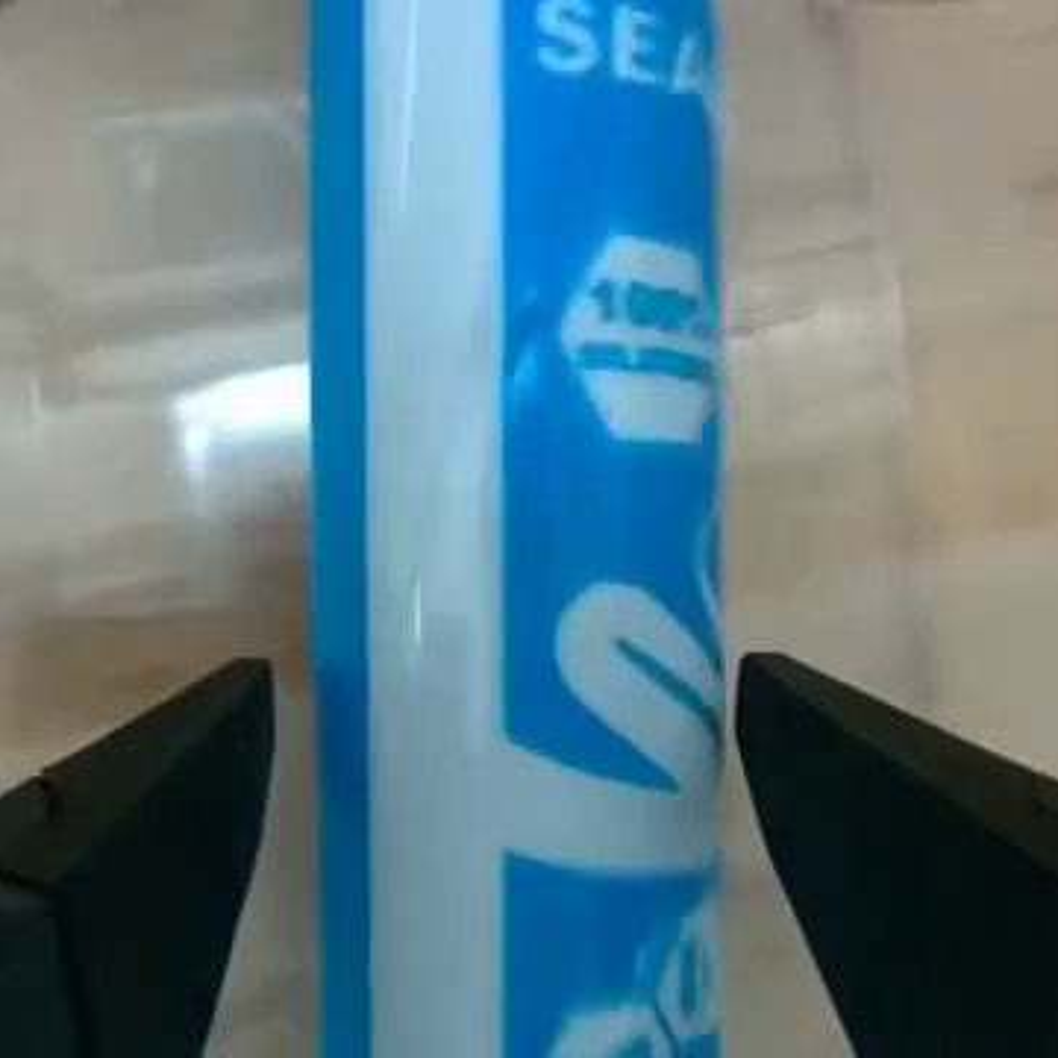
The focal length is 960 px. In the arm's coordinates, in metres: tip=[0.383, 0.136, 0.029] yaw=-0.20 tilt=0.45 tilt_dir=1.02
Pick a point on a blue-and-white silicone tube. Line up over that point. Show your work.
Blue-and-white silicone tube: pixel (515, 113)
Where the gripper would land: (515, 706)
Gap right in the picture ≈ -0.006 m
Gap up in the picture ≈ 0.058 m
Picture right, in the arm's axes = (cos(yaw), sin(yaw)) = (cos(-0.20), sin(-0.20)) = (0.980, -0.199)
Picture up, in the arm's axes = (-sin(yaw), cos(yaw)) = (0.199, 0.980)
Move = gap right × picture right + gap up × picture up = -0.006 × (0.980, -0.199) + 0.058 × (0.199, 0.980) = (0.006, 0.058) m
Target = tip + move = (0.383, 0.136) + (0.006, 0.058) = (0.389, 0.194) m
Length of the move = √(0.006² + 0.058²) = 0.058 m
Already lined up (within 0.02 m)? 0.058 ≥ 0.02, so no
